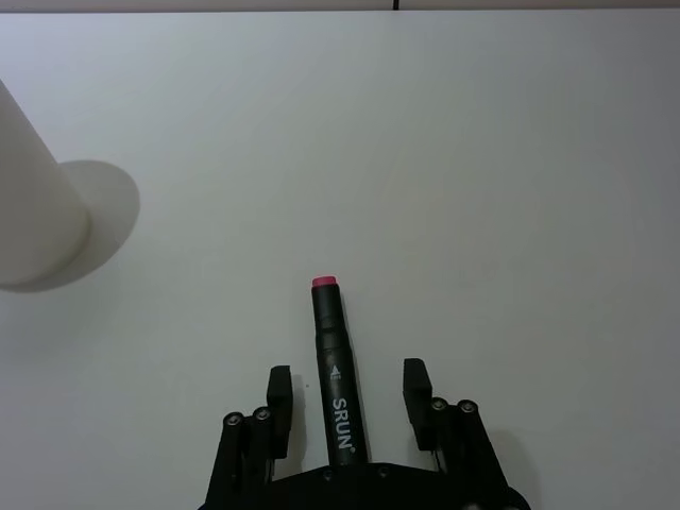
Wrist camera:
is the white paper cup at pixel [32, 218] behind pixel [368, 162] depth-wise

no

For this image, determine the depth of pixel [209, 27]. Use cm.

It's 33.6 centimetres away.

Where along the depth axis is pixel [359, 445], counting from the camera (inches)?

7.0 inches, roughly.

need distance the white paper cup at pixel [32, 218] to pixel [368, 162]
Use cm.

The distance is about 19.0 centimetres.

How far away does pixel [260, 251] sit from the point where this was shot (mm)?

246 millimetres, roughly.

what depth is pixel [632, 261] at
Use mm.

About 239 millimetres from the camera.

